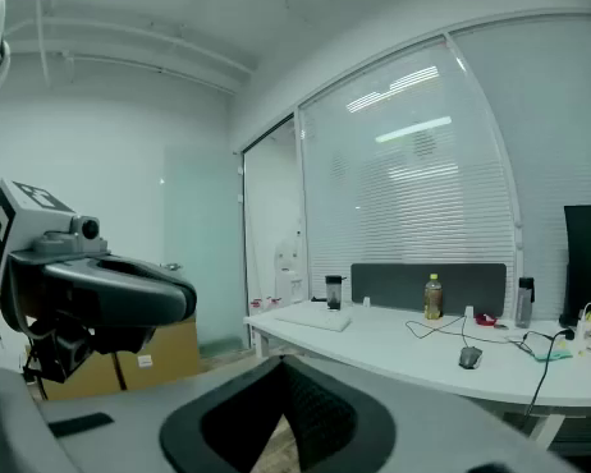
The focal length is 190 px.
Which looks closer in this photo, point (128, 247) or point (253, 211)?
point (128, 247)

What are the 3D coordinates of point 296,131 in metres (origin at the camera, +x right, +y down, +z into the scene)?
(0.014, -0.917, 1.599)

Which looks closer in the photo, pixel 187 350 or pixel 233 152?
pixel 187 350

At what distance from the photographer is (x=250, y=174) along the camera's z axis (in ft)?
8.461

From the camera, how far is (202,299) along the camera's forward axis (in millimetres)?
1816

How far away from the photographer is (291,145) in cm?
268.4

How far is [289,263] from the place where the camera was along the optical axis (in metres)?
2.850

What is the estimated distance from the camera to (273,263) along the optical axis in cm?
272.0

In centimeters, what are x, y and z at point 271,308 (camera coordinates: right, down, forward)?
(-31.3, 96.8, 244.6)

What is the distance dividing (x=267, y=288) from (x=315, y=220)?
5.082ft

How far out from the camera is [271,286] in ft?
8.719

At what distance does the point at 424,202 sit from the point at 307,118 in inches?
46.31

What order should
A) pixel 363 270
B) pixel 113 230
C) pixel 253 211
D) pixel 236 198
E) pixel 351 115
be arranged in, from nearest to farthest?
pixel 363 270 → pixel 351 115 → pixel 113 230 → pixel 236 198 → pixel 253 211

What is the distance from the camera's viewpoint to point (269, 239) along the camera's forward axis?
2718 millimetres

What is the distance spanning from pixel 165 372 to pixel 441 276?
2.088 meters

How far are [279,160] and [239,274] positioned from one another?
1729 millimetres

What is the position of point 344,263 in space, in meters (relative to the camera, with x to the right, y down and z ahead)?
(0.323, 0.175, 1.234)

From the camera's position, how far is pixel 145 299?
8.9 cm

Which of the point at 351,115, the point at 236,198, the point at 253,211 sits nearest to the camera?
the point at 351,115

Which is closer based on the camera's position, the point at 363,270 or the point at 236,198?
the point at 363,270

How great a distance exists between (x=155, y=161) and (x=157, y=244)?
2.963 ft

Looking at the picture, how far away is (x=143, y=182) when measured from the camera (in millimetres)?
1634

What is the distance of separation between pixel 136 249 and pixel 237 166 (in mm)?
1473
